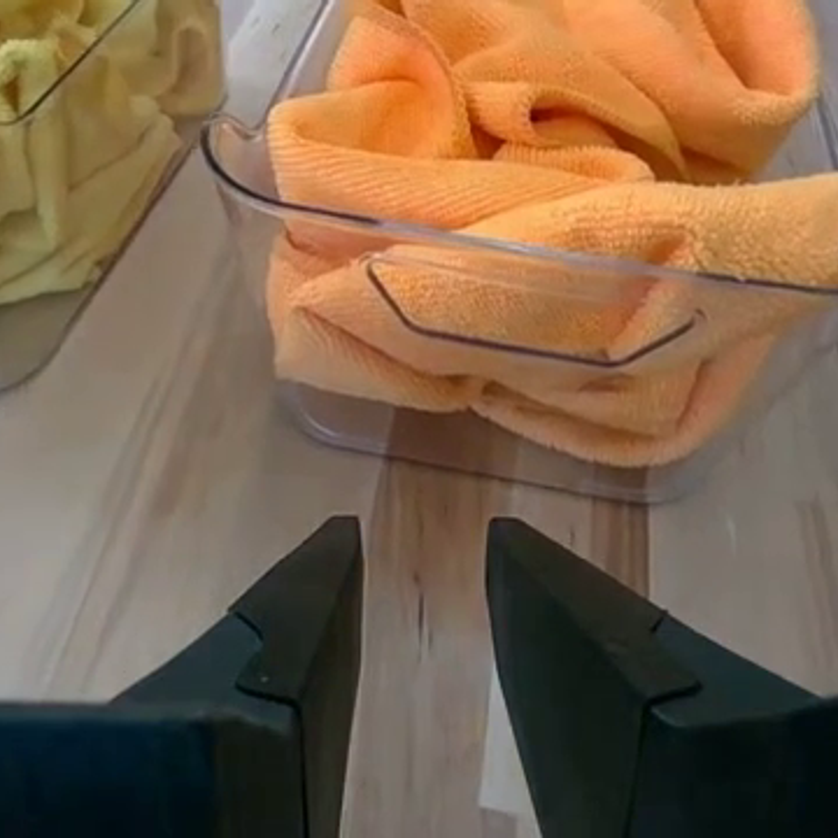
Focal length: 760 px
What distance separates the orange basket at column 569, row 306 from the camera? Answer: 156 millimeters.
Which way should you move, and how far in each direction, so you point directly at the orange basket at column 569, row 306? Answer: 32 millimeters to the right, then 25 millimeters up.
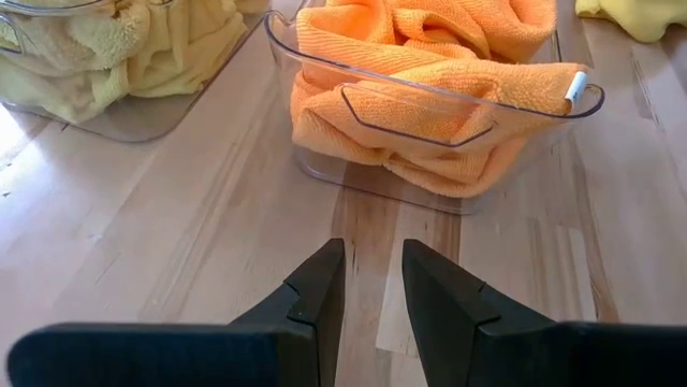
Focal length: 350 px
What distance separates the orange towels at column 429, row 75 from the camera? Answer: 149 millimeters.
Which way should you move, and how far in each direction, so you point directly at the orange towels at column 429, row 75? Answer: 26 millimeters to the right, then 53 millimeters up.
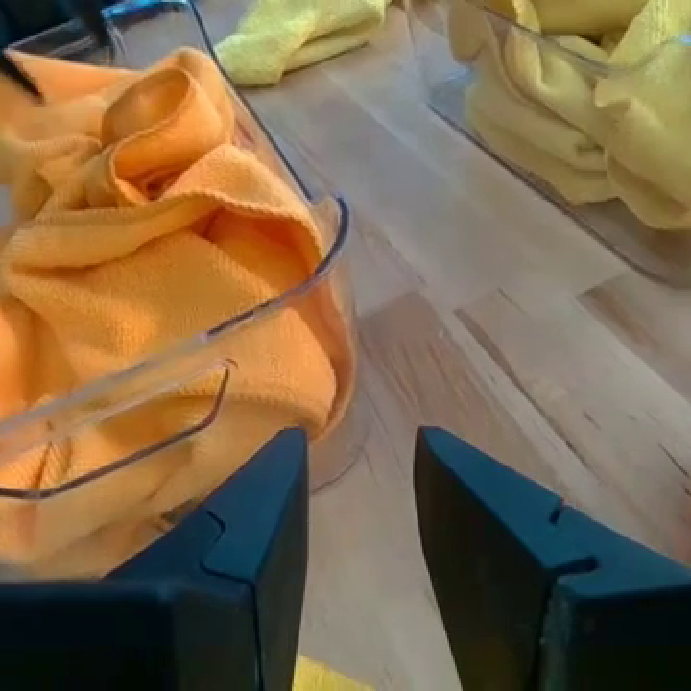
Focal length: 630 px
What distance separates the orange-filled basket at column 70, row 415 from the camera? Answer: 151 millimeters.
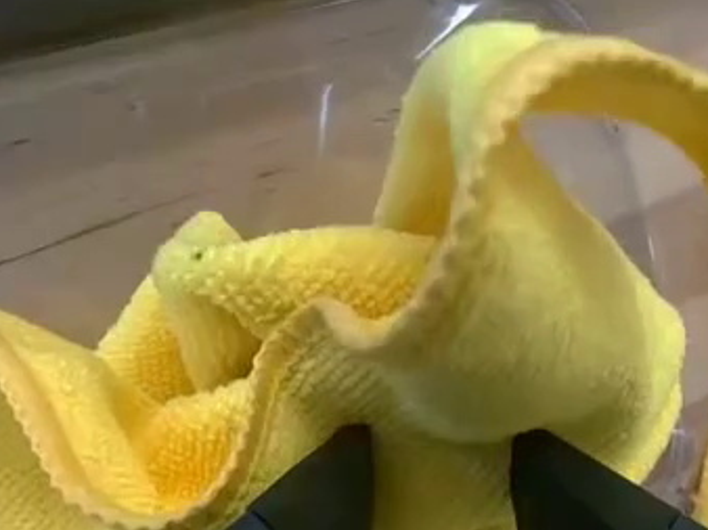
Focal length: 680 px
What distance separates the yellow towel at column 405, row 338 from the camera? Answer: 87 millimeters.
